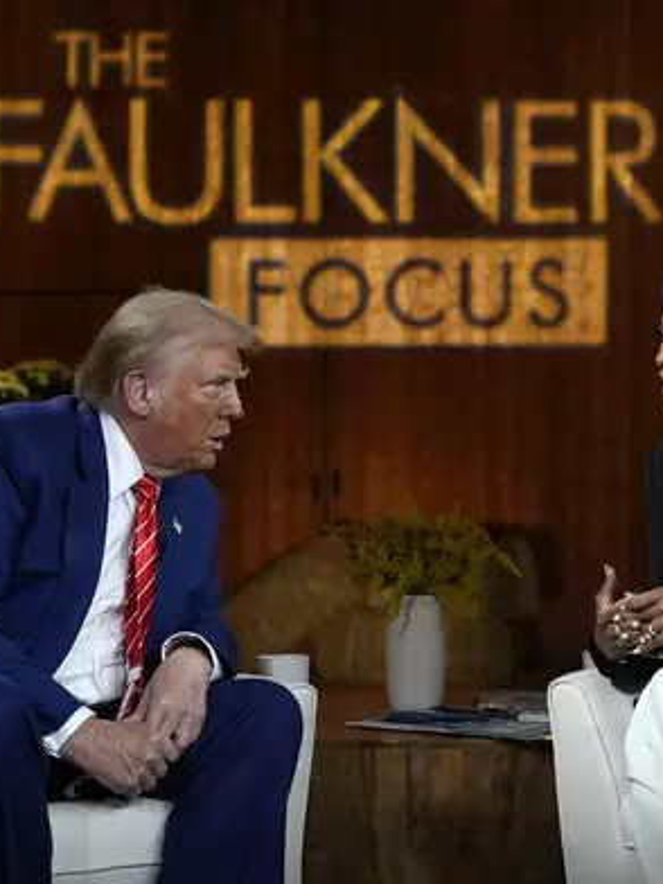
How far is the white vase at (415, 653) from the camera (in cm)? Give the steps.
Edge pixels: (416, 595), (415, 711)
True size ≈ 24.4 cm
Size in the image = √((416 - 415)² + (711 - 595)²) = 116 px
Focal length ≈ 1930 px
Depth = focal length · true size / size in the image = 1930 · 24.4 / 116 = 406.0 cm
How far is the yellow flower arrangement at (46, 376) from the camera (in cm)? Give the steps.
Edge pixels: (13, 371), (73, 371)
True size ≈ 20.2 cm
Size in the image = 73 - 13 = 60 px
Depth = focal length · true size / size in the image = 1930 · 20.2 / 60 = 649.8 cm
